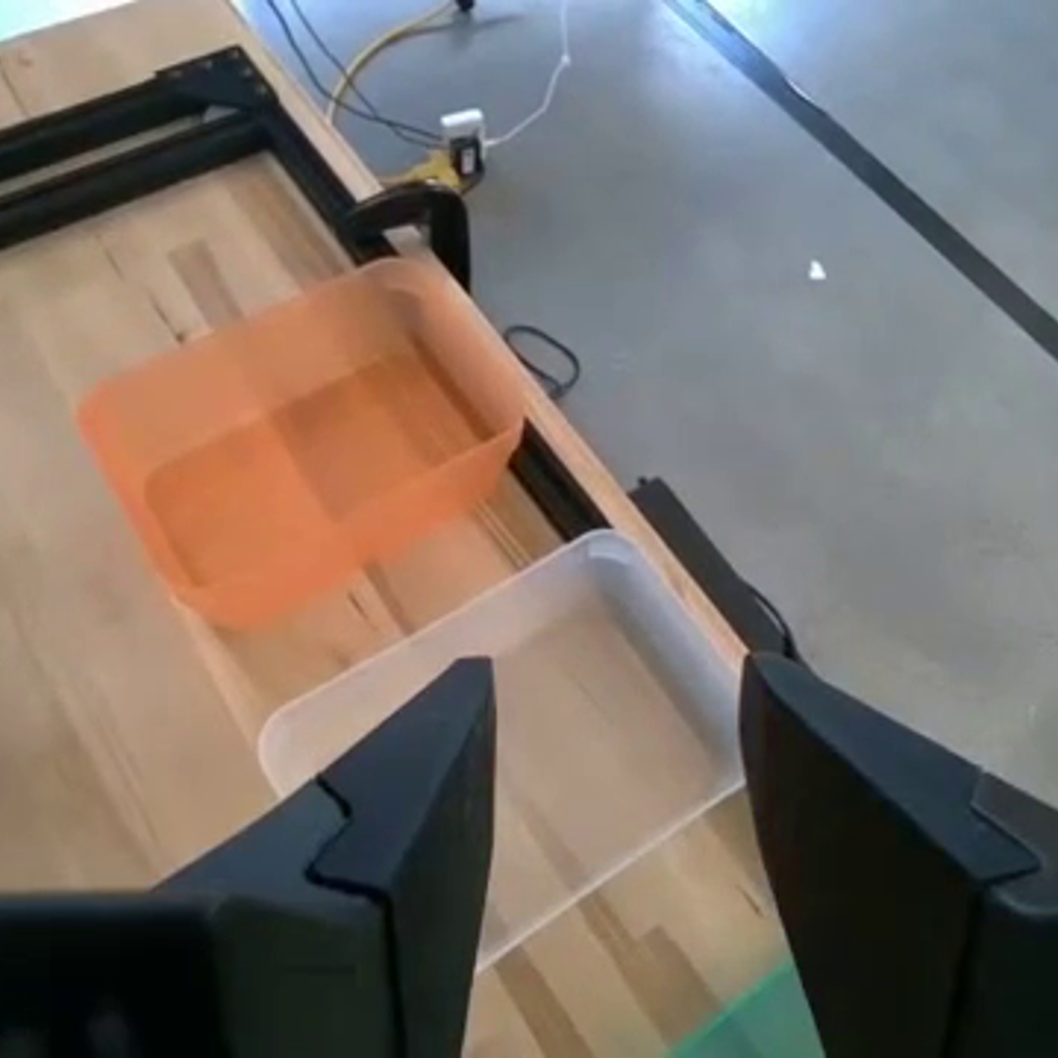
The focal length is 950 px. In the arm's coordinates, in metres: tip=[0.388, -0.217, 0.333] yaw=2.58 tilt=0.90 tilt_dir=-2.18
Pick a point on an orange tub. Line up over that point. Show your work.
Orange tub: pixel (315, 436)
Where the gripper would land: (517, 987)
Gap right in the picture ≈ -0.114 m
Gap up in the picture ≈ 0.270 m
Picture right, in the arm's axes = (cos(yaw), sin(yaw)) = (cos(2.58), sin(2.58)) = (-0.846, 0.533)
Picture up, in the arm's axes = (-sin(yaw), cos(yaw)) = (-0.533, -0.846)
Move = gap right × picture right + gap up × picture up = -0.114 × (-0.846, 0.533) + 0.270 × (-0.533, -0.846) = (-0.047, -0.289) m
Target = tip + move = (0.388, -0.217) + (-0.047, -0.289) = (0.341, -0.506) m
Distance to move = √((-0.047)² + (-0.289)²) = 0.293 m
Lined up already (within 0.02 m)? 0.293 ≥ 0.02, so no
